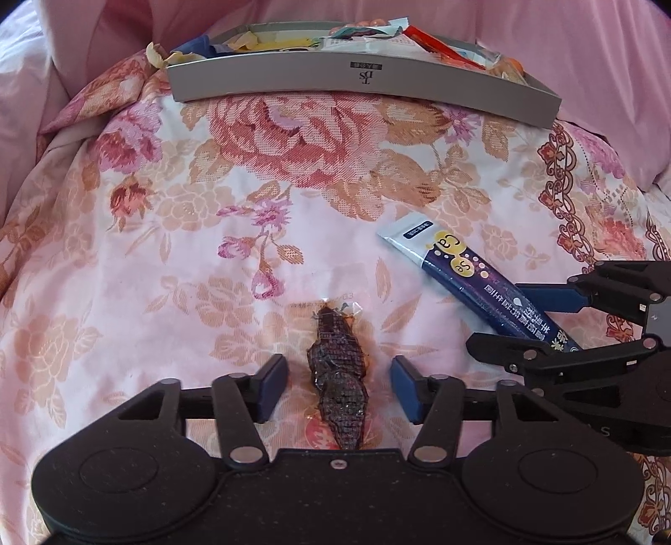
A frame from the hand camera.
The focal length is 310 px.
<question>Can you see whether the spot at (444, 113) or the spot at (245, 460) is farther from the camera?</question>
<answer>the spot at (444, 113)</answer>
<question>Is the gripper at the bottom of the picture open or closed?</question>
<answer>The gripper at the bottom is open.</answer>
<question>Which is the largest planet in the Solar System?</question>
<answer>Jupiter</answer>
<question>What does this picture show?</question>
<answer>A black gripper with blue pads reaches over pink floral fabric towards a dark, wrinkled item in clear wrapping, with a slim packet, another gripper and a grey box of small packets nearby.</answer>
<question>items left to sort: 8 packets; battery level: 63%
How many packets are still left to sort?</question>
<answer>8 packets</answer>
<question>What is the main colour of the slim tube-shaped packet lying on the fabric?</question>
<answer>The packet is mainly dark blue.</answer>
